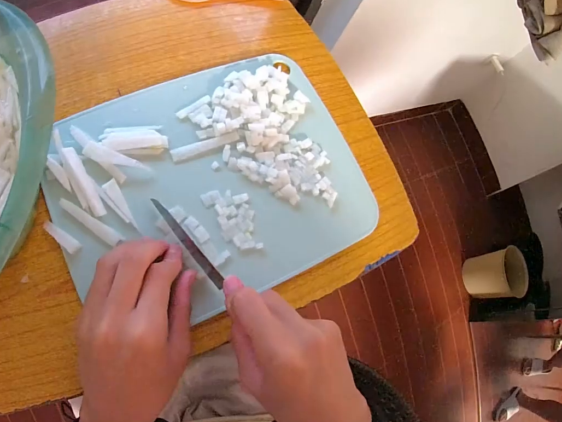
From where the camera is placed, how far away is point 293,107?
0.334m

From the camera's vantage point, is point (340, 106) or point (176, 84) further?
point (340, 106)

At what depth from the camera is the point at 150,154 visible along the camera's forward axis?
0.908 feet

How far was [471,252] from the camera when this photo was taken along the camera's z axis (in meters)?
1.472

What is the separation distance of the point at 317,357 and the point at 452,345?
1391 millimetres

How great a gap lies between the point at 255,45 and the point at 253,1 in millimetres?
80

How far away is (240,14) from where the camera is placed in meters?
0.362

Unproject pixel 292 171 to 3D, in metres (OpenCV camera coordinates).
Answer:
(0.012, -0.036, 0.317)

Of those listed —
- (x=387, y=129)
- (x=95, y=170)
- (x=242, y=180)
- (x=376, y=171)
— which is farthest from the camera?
(x=387, y=129)

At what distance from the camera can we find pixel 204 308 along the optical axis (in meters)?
0.265

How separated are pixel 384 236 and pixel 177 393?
38.6 centimetres

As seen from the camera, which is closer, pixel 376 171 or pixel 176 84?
pixel 176 84

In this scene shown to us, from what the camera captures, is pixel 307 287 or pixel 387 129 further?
pixel 387 129

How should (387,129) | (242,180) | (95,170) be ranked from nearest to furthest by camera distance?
(95,170) < (242,180) < (387,129)

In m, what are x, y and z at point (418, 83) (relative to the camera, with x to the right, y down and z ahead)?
(0.617, -0.526, 1.295)

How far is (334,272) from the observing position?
1.037 ft

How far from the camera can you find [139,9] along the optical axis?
322 mm

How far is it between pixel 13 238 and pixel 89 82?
206 millimetres

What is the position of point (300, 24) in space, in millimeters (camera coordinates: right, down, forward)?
(38, -235, 386)

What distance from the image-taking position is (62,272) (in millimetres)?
233

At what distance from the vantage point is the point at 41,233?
0.750 ft

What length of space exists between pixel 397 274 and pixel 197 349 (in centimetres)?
114.8

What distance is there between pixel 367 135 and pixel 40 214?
34.2 centimetres
